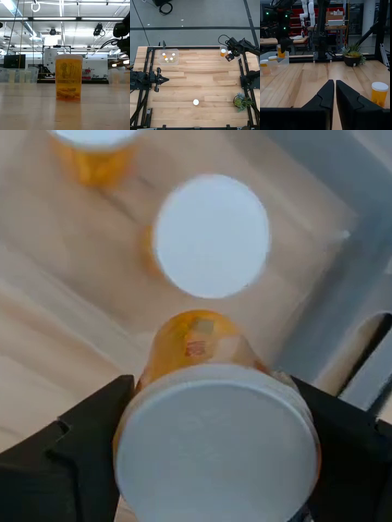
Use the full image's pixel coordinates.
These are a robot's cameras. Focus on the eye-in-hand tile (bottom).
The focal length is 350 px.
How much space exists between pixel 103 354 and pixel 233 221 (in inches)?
4.19

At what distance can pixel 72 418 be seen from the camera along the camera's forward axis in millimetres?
73

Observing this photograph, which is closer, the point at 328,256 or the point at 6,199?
the point at 6,199

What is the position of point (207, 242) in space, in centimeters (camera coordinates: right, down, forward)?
(0.4, -3.1, 13.1)

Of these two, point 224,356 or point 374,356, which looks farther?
point 374,356

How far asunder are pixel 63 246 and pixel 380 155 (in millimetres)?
199

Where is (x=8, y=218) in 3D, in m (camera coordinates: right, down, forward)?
(-0.095, -0.054, 0.174)

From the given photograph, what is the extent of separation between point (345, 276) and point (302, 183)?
0.064m

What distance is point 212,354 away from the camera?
8.0 centimetres

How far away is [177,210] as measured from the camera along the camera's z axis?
126mm

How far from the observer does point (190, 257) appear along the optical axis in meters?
0.130

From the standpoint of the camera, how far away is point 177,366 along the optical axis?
75 millimetres

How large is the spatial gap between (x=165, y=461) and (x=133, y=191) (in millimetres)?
157

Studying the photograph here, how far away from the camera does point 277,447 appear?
0.238ft

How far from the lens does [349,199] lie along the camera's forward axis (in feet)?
0.738

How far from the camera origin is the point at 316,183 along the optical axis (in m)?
0.217

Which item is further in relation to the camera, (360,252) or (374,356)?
(360,252)
